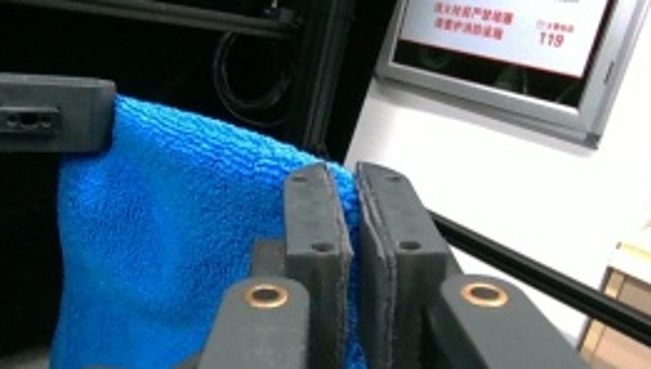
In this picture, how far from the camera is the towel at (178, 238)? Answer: approx. 6.7 inches
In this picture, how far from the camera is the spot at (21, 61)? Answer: approx. 40.0 inches
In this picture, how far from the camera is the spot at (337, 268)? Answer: approx. 3.1 inches
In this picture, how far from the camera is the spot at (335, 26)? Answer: approx. 51.6 inches
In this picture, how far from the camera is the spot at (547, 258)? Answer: approx. 50.7 inches
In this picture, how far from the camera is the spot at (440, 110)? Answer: approx. 57.0 inches
